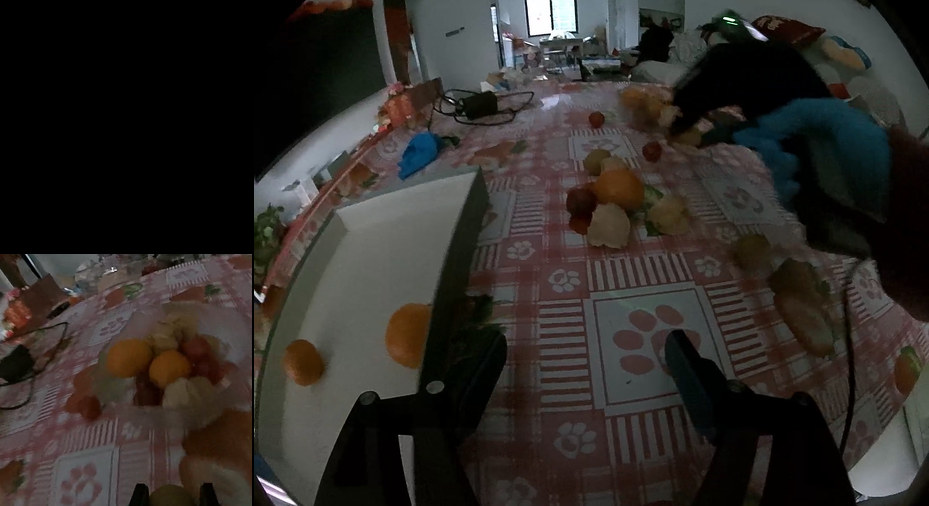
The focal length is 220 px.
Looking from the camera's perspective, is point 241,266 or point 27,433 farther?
point 241,266

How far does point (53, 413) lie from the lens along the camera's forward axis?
0.26m

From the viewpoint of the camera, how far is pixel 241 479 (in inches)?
4.42

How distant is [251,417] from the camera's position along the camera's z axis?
138 mm

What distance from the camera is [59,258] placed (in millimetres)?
3817

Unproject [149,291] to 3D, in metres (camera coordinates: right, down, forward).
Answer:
(0.034, -0.161, 0.379)

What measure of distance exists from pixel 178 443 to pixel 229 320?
0.354ft

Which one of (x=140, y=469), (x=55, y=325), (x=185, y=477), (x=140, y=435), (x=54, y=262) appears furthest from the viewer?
(x=54, y=262)

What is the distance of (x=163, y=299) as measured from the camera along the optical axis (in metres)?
0.33

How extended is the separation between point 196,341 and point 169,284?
0.25 meters

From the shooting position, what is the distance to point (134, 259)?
2.677 feet

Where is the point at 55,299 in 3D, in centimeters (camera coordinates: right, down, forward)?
(-90.2, -102.7, 257.2)

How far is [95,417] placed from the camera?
21.4cm

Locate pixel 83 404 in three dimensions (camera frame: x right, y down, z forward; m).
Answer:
(-0.040, 0.022, 0.209)

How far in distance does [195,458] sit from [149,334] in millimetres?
105

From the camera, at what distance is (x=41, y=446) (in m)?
0.23

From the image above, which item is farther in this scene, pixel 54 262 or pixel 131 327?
pixel 54 262

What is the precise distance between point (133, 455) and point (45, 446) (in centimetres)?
11.2

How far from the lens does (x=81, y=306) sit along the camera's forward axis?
0.49 meters

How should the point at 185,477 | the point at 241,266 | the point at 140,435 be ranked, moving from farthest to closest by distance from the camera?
the point at 241,266 > the point at 140,435 > the point at 185,477

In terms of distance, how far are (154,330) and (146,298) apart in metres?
0.21

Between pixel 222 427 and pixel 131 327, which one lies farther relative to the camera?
pixel 131 327

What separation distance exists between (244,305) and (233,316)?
4.15 inches
